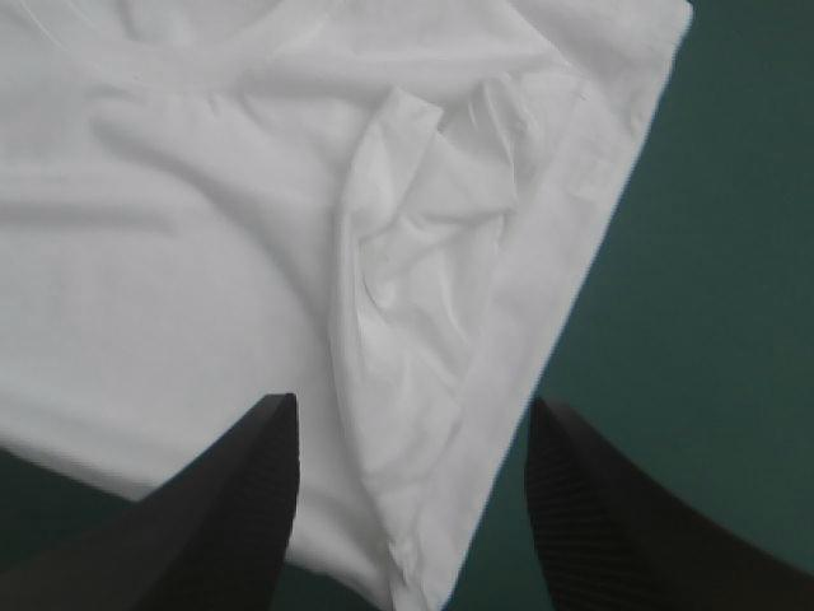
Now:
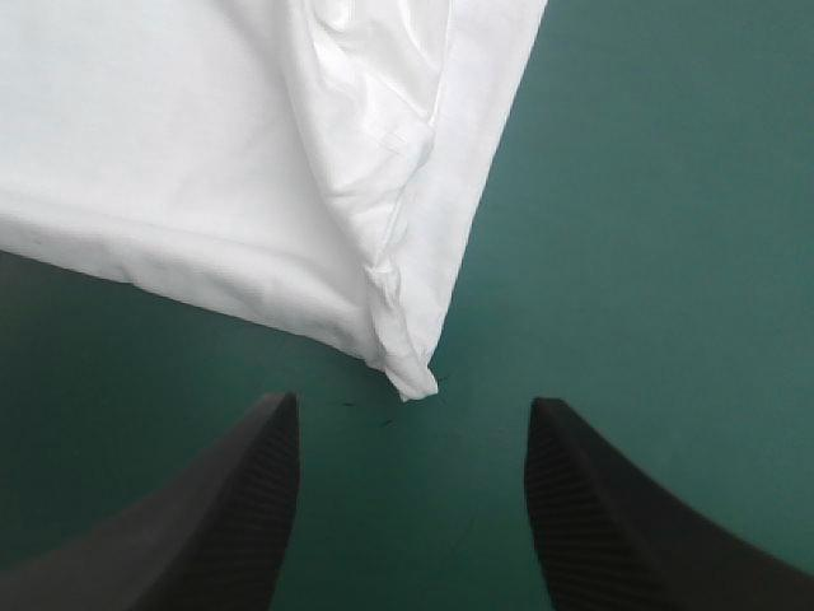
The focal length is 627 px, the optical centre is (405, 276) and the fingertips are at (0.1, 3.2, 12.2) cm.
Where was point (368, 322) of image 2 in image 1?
[386, 584]
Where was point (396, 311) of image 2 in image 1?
[412, 587]
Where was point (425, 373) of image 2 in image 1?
out of view
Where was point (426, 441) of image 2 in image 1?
out of view
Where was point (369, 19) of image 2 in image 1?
[413, 307]
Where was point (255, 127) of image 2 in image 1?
[300, 375]
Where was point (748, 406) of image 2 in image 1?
out of view
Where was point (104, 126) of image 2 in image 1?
[163, 366]
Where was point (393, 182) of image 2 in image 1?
[421, 466]
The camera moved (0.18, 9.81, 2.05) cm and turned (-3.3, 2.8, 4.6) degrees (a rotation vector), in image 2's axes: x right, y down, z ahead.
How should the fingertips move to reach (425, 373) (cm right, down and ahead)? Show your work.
In image 1: out of view, so can't triangulate
Depth by eye ≈ 27.0 cm
Right of the camera = (x − centre x) × depth ÷ focal length = (425 − 405) × 27.0 ÷ 627 = 0.9 cm
Down from the camera = (y − centre y) × depth ÷ focal length = (373 − 276) × 27.0 ÷ 627 = 4.2 cm
From the fingertips = (right, down, depth) − fingertips = (0.9, 4.2, 27.0) − (0.1, 3.2, 12.2) = (0.8, 1.0, 14.8) cm
If I closed now, would that point be between the fingertips? no
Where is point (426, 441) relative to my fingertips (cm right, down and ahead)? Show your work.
In image 1: out of view, so can't triangulate
Depth by eye ≈ 28.7 cm
Right of the camera = (x − centre x) × depth ÷ focal length = (426 − 405) × 28.7 ÷ 627 = 1.0 cm
Down from the camera = (y − centre y) × depth ÷ focal length = (441 − 276) × 28.7 ÷ 627 = 7.6 cm
From the fingertips = (right, down, depth) − fingertips = (1.0, 7.6, 28.7) − (0.1, 3.2, 12.2) = (0.9, 4.4, 16.5) cm
If I closed now, would that point be between the fingertips? no
